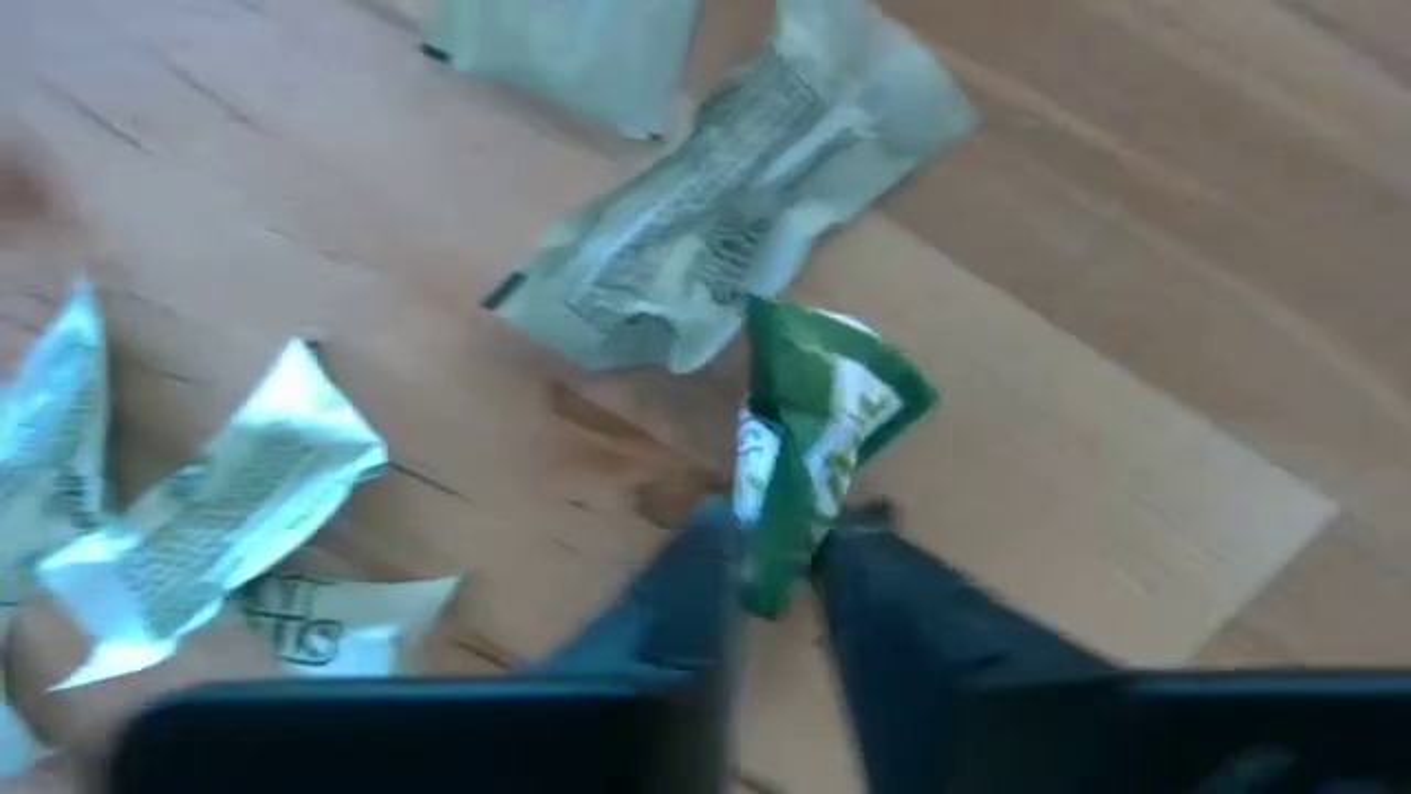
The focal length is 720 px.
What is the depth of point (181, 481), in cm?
10.3
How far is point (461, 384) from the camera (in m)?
0.110
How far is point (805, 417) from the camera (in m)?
0.092
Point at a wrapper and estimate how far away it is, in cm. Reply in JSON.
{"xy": [589, 54], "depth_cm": 9.4}
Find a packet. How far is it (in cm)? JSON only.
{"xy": [139, 576], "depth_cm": 10.6}
